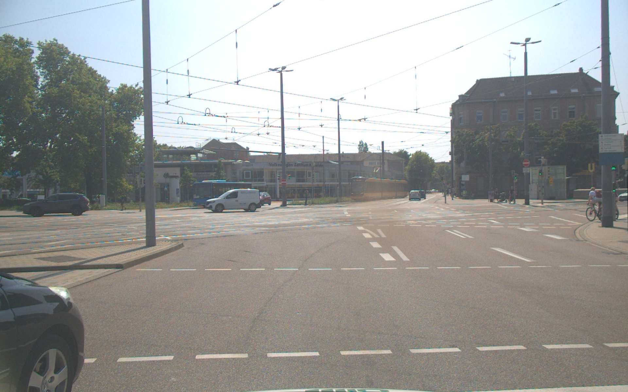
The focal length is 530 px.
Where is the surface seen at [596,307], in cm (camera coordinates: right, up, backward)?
(381, -150, -724)

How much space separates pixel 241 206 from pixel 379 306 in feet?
120

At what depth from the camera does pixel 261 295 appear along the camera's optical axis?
25.9 ft

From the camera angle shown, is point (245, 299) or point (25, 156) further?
point (25, 156)

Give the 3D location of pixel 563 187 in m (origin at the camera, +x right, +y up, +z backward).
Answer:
(32.00, 0.68, -69.12)

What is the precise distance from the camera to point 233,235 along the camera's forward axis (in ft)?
61.5

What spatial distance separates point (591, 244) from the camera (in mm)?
16197

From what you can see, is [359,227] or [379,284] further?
[359,227]

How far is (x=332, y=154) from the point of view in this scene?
67.4 m

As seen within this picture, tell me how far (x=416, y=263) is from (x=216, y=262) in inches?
178

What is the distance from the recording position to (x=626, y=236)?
704 inches

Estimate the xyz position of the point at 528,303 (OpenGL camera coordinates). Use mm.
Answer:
(2964, -1492, -7466)

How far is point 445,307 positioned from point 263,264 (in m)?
5.20

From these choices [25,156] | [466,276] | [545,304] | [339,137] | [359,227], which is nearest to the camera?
[545,304]

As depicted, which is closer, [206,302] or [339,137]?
[206,302]

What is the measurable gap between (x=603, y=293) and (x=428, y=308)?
323 cm

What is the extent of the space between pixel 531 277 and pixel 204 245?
30.5 ft

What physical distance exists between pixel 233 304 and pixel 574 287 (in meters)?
5.70

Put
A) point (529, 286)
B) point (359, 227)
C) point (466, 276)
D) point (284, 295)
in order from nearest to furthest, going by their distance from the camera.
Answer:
point (284, 295) → point (529, 286) → point (466, 276) → point (359, 227)

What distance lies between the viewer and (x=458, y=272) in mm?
10652

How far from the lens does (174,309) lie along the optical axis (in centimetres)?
699

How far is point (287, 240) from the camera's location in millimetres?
16890

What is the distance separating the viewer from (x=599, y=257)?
13194mm
